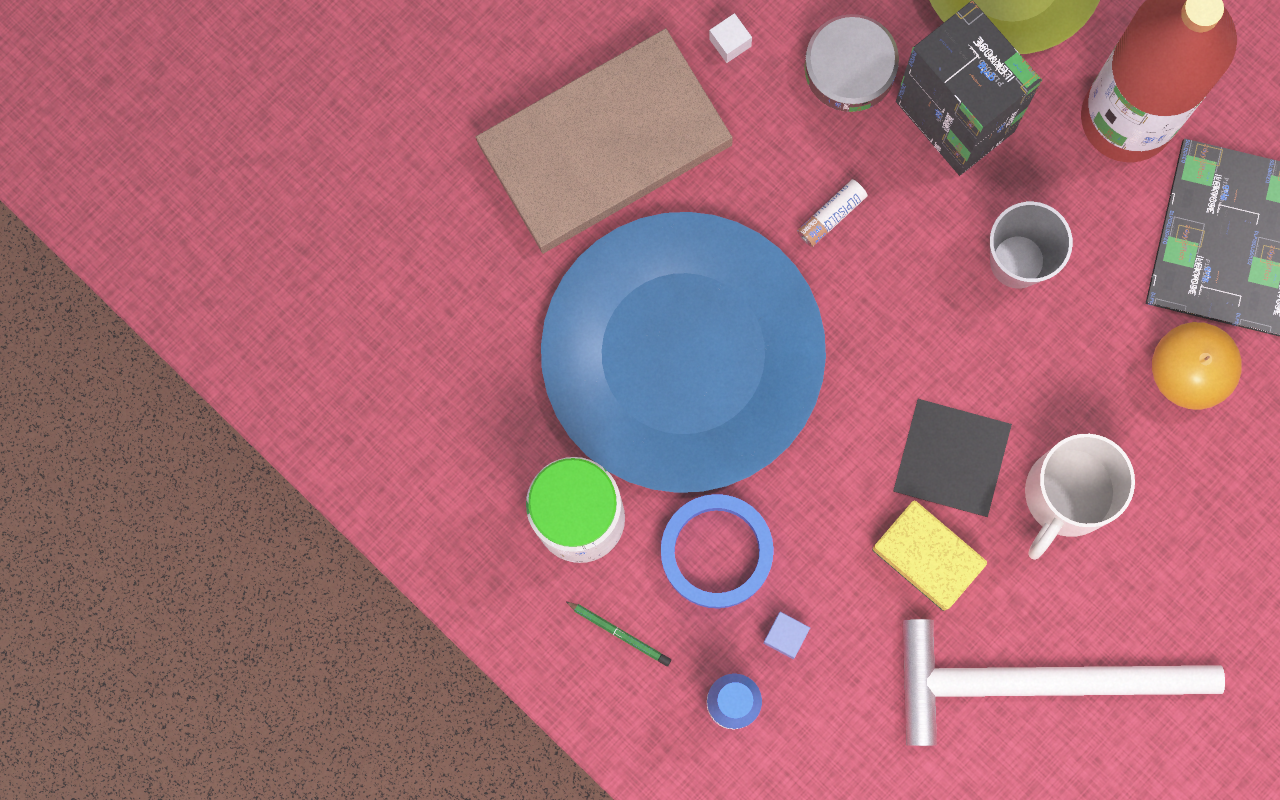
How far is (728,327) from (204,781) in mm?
1183

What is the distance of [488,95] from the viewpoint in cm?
209.9

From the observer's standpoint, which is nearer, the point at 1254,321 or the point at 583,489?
the point at 583,489

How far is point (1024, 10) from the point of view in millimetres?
2095

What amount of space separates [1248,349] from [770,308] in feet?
1.428

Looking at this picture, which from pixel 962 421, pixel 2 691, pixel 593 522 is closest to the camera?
pixel 593 522

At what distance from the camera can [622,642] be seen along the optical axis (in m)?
2.020

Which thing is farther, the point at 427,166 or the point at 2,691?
the point at 2,691

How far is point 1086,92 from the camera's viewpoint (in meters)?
2.087

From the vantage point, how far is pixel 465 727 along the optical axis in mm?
2888

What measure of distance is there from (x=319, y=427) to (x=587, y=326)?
0.261 metres

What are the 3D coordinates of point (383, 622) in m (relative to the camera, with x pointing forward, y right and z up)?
(2.910, -0.331, -0.287)

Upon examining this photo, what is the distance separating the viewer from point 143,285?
6.821ft

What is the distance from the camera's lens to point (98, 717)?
2900mm

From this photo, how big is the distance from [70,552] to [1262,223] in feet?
5.300

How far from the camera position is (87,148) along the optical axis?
2100mm

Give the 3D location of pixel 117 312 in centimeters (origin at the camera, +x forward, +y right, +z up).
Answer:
(207.6, -48.1, 8.1)
